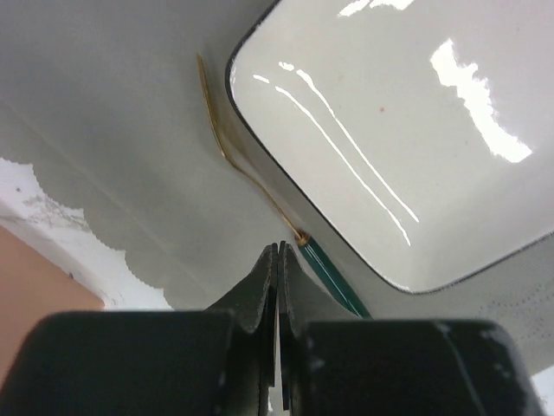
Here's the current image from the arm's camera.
Measured in 3D, the distance from point (38,176) to point (332,308) is 9 inches.
The depth of point (34,106) is 7 inches.
The camera is separated from point (175,133) by 7 inches.
For point (38,176) versus point (172,70), closer to the camera is point (172,70).
